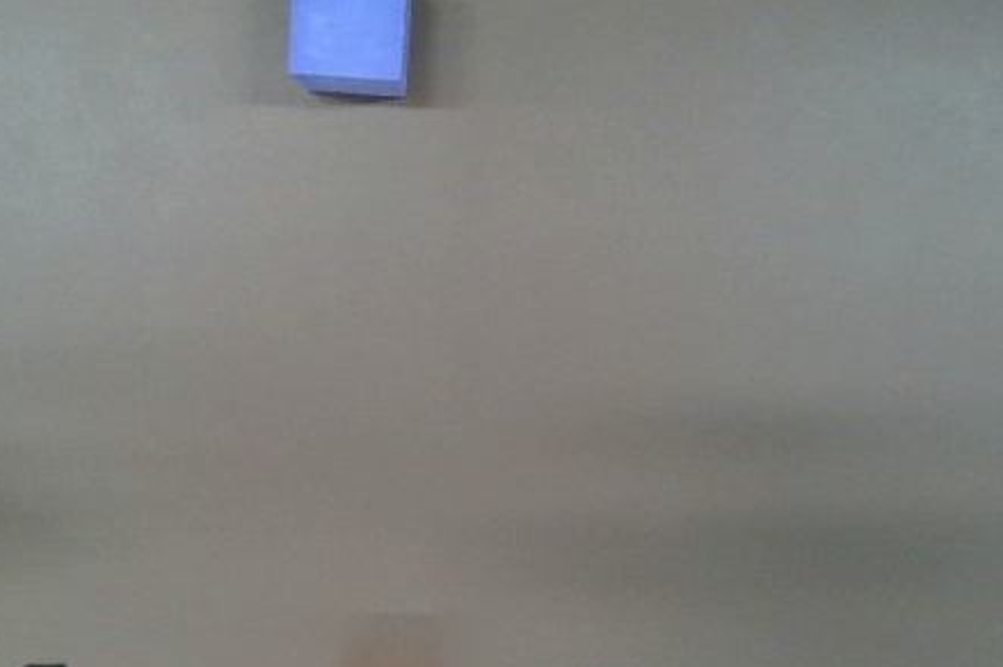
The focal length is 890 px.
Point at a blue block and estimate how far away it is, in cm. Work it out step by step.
Position in the image: (350, 3)
Edge pixels: (290, 24), (409, 29)
Size in pixels = √((409 − 290)² + (29 − 24)²) = 119 px
Physical size ≈ 6.2 cm
Depth = focal length × physical size ÷ size in pixels = 890 × 6.2 ÷ 119 = 46.4 cm
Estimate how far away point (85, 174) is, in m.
0.533
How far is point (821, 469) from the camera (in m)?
0.545
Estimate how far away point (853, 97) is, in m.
0.508
